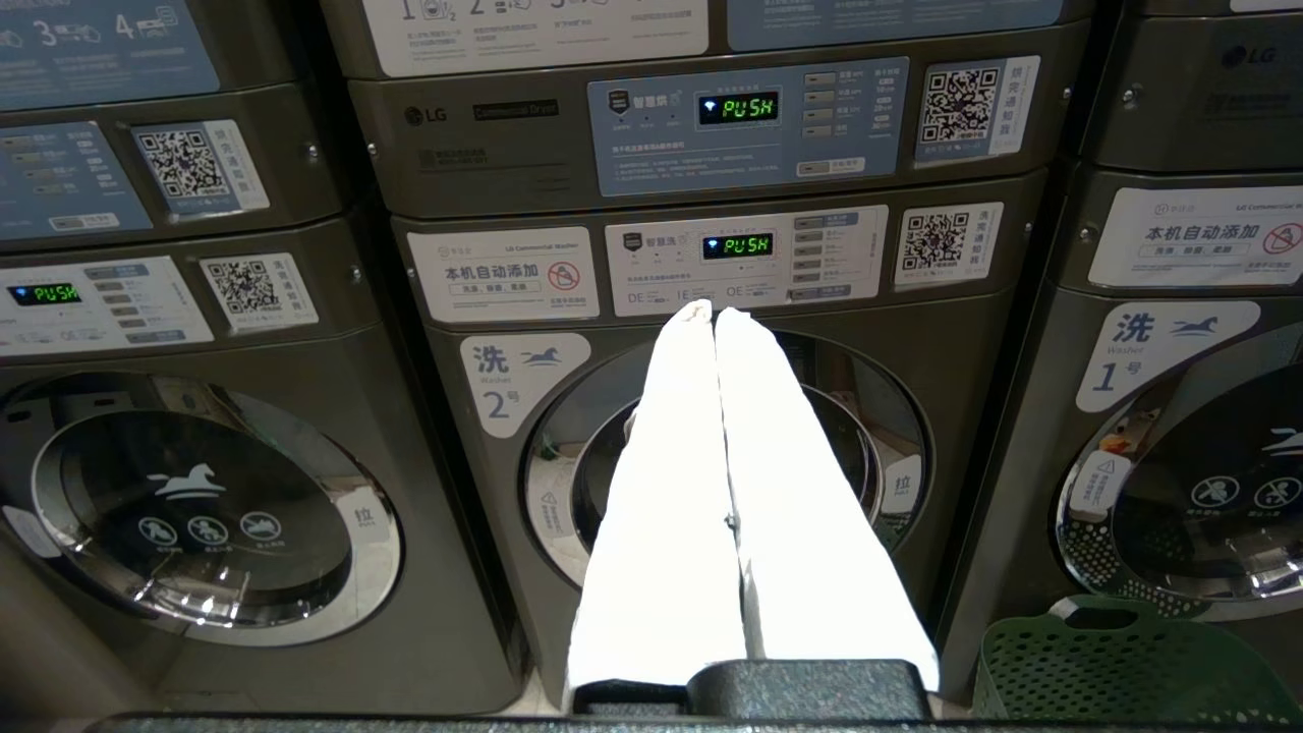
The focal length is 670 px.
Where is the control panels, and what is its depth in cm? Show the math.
Pixel: (748, 133)
Endpoints: (594, 140), (901, 116)
Size in the image = √((901 − 594)² + (140 − 116)²) = 308 px
True size ≈ 28.2 cm
Distance = focal length × true size ÷ size in the image = 670 × 28.2 ÷ 308 = 61.3 cm
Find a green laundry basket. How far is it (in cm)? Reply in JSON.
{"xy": [1119, 671], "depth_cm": 104.9}
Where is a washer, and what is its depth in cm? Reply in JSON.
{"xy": [845, 356], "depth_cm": 77.1}
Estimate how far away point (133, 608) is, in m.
1.047
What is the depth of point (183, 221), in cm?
67.2
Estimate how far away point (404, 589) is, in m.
1.037
